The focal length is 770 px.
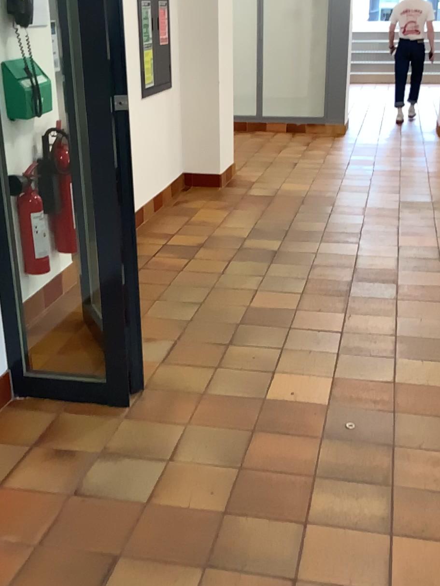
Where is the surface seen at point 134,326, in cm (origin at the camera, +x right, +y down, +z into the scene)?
(-38, 15, 348)

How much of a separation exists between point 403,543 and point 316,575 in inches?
11.6

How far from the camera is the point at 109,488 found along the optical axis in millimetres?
2484

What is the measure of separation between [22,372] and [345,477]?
1404mm

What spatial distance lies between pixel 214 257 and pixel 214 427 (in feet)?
6.50

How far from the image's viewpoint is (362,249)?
4.78 m

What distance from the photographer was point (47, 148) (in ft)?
12.2

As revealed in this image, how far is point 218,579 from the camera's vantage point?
6.85 ft

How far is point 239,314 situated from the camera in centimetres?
386

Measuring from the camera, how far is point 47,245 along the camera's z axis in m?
3.80

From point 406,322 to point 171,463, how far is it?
1.61 metres

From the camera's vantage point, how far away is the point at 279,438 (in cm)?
276

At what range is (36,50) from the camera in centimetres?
360

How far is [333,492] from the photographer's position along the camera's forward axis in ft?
8.03

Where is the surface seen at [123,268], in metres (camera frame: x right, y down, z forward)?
(-0.43, -0.11, 3.45)

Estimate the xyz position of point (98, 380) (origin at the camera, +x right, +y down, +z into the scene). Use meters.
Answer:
(-0.49, 0.35, 3.11)
